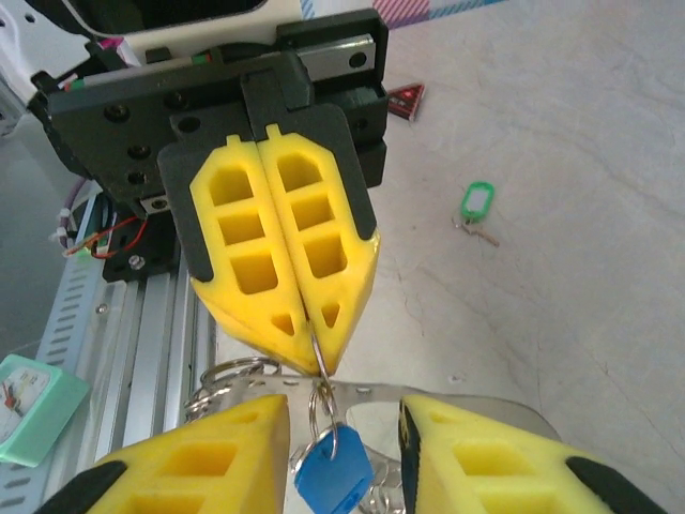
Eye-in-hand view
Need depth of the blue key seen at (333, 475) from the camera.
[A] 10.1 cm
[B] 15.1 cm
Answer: A
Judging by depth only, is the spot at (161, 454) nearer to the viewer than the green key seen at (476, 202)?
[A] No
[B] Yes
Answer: B
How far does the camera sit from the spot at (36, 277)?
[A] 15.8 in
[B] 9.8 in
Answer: A
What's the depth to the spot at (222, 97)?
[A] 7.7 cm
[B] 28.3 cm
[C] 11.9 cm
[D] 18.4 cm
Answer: C
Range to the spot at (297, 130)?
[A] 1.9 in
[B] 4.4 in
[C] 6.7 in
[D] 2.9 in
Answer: B
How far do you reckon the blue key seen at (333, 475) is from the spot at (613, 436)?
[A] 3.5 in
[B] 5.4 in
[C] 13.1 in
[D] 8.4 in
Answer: D
